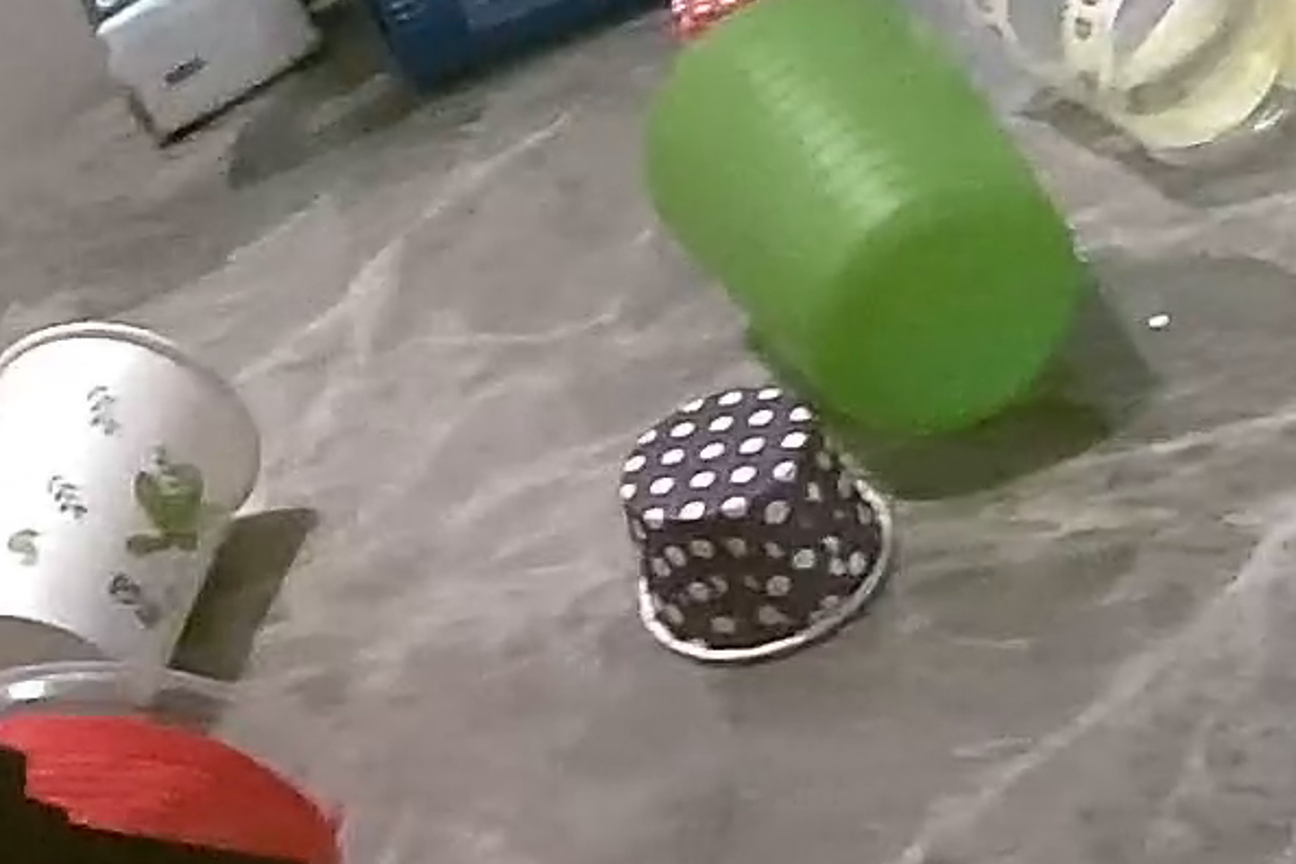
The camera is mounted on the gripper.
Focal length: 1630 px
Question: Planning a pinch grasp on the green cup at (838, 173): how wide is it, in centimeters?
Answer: 6.1

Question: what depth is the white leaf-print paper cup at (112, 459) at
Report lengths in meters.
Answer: 0.334

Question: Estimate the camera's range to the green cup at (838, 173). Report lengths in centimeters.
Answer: 29.2

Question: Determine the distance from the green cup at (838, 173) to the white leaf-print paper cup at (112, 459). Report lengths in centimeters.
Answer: 16.5

